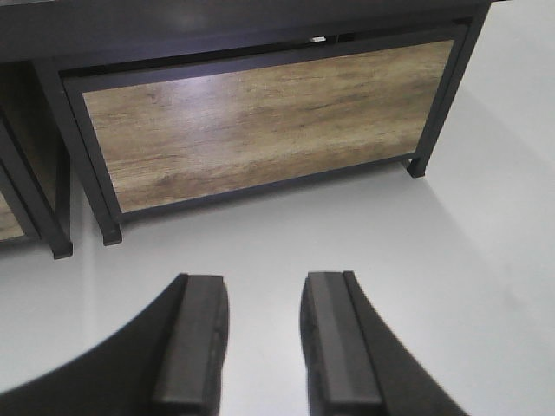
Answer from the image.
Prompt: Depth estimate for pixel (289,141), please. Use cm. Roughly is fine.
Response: Roughly 118 centimetres.

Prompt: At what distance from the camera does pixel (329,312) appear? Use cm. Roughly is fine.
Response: Roughly 10 centimetres.

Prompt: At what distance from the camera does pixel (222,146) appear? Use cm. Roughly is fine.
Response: Roughly 112 centimetres.

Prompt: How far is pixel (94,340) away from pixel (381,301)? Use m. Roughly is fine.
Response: Roughly 0.74 metres.

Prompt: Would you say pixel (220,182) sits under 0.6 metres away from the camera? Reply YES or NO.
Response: NO.

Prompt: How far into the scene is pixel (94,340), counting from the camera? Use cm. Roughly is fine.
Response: Roughly 106 centimetres.

